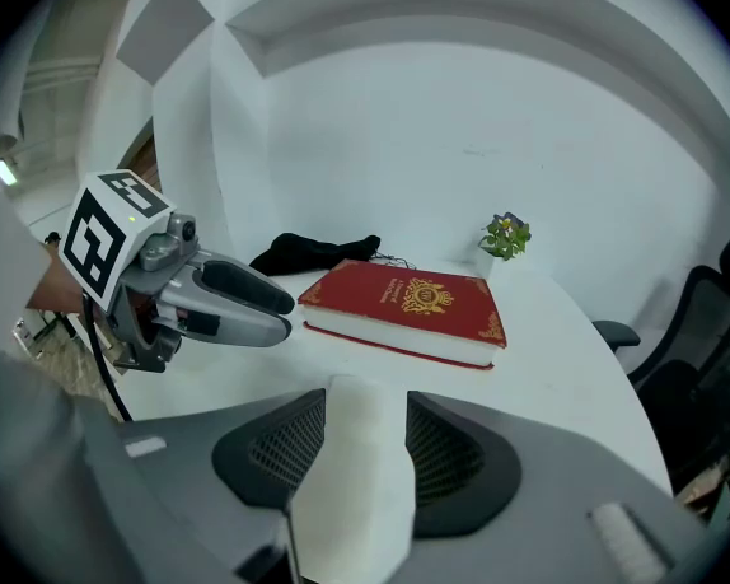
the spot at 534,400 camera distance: 6.2 inches
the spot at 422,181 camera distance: 16.5 inches
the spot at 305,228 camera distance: 22.4 inches
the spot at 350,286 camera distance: 11.4 inches
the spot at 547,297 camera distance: 13.0 inches
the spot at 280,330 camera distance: 5.6 inches
